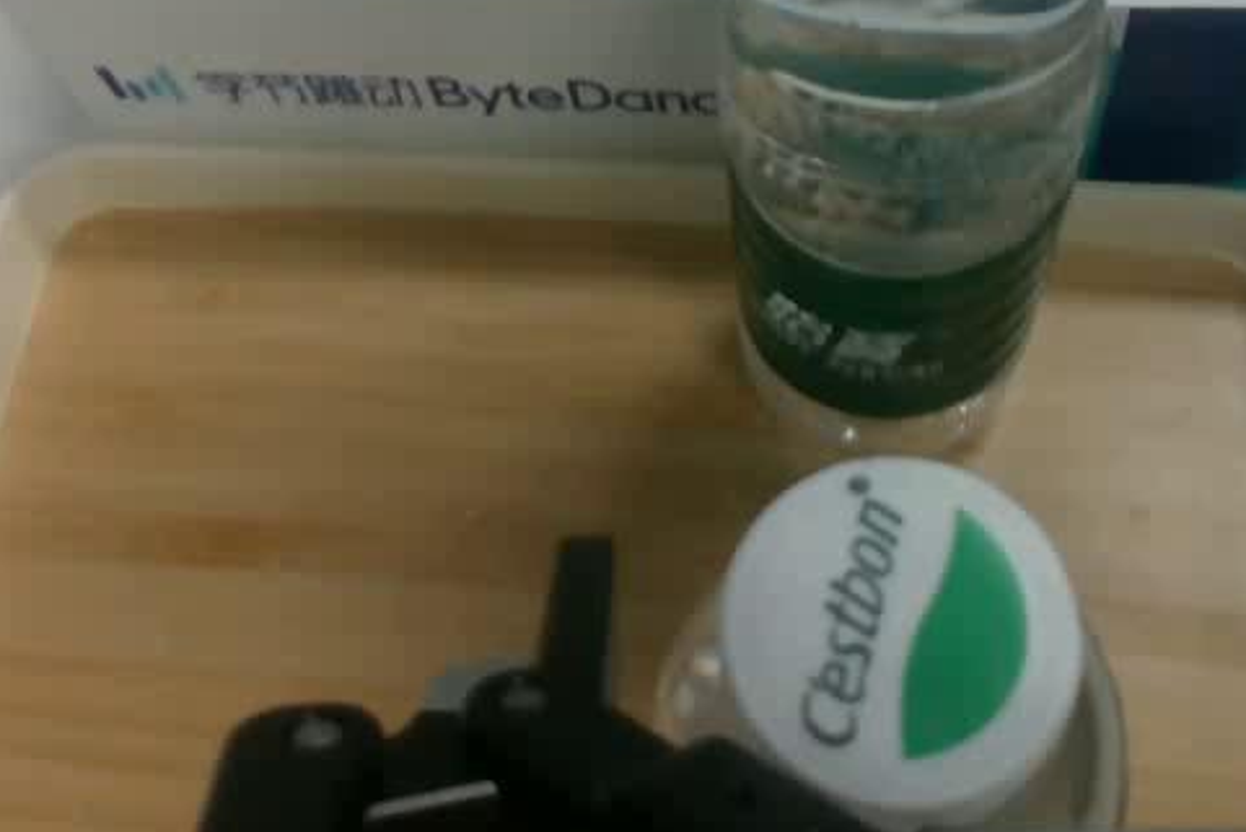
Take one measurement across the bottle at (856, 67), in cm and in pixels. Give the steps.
Physical size ~ 5.9 cm
Edge pixels: (724, 67), (1099, 67)
Size in pixels = 1099 - 724 = 375 px
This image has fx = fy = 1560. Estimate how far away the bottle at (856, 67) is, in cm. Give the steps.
Depth = focal length * physical size / size in pixels = 1560 * 5.9 / 375 = 24.5 cm
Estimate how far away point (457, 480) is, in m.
0.346
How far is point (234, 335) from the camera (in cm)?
36.9
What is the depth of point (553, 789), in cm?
12.2
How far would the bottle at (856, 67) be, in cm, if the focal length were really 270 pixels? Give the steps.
Depth = focal length * physical size / size in pixels = 270 * 5.9 / 375 = 4.2 cm
